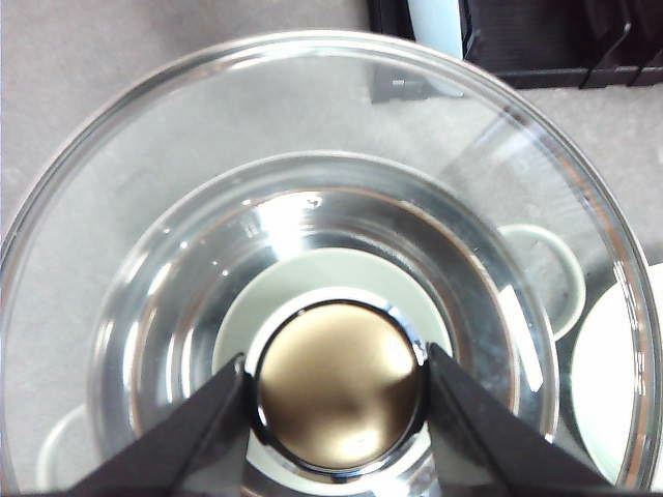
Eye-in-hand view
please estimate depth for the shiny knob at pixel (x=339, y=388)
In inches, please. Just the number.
4.4
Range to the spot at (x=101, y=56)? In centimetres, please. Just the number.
41.7
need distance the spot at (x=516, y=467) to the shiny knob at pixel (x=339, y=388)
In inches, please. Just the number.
1.8
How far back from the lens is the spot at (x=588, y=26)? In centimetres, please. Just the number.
41.2
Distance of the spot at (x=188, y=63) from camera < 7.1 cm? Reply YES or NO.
NO.
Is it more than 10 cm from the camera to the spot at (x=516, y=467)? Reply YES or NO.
NO.
